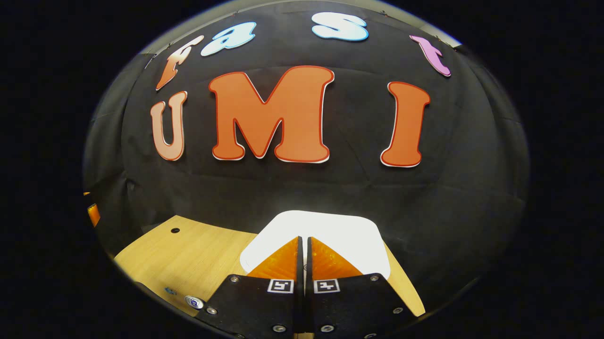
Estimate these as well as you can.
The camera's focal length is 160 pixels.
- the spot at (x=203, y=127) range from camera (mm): 354
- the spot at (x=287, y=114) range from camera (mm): 339
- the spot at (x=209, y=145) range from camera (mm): 382
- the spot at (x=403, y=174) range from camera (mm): 408
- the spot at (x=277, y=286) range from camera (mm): 60
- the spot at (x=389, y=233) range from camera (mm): 529
